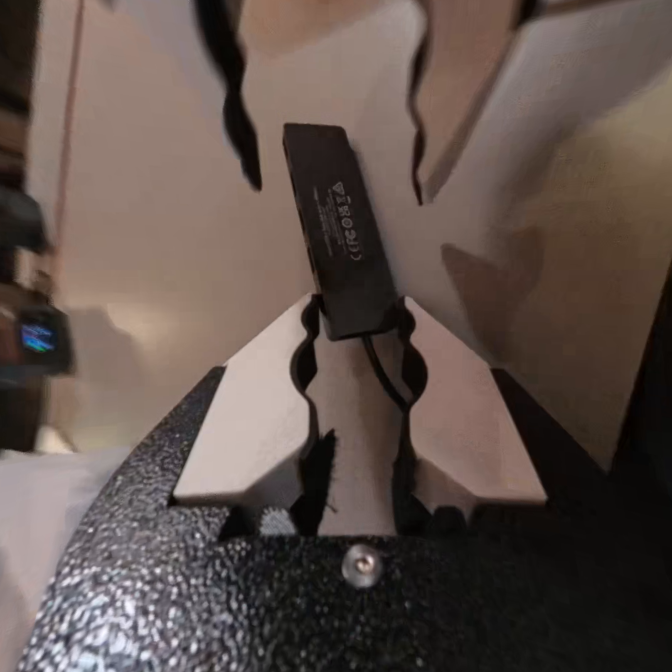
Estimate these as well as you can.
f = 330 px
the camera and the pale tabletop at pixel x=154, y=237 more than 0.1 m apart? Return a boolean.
true
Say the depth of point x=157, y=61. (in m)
0.302 m
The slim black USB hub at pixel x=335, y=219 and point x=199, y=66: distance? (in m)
0.072 m
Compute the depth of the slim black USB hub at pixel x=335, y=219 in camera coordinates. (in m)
0.148 m
